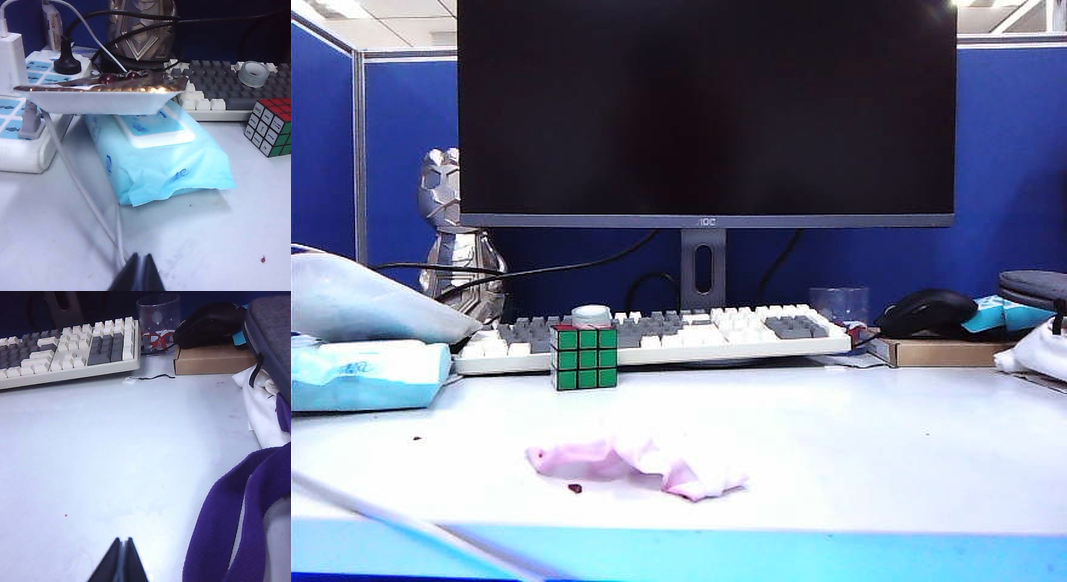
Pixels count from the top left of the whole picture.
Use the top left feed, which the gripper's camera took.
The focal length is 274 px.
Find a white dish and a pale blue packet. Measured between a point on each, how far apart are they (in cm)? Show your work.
White dish: at (100, 93), depth ≈ 20.5 cm
Pale blue packet: at (158, 152), depth ≈ 25.9 cm
Difference in the image plane ≈ 6.1 cm
Depth difference = 25.9 - 20.5 = 5.4 cm
Distance = √(difference in the image plane² + depth difference²) = √(6.1² + 5.4²) = 8.1 cm
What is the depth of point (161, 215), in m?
0.26
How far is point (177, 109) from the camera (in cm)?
32.8
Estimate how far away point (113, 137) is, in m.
0.27
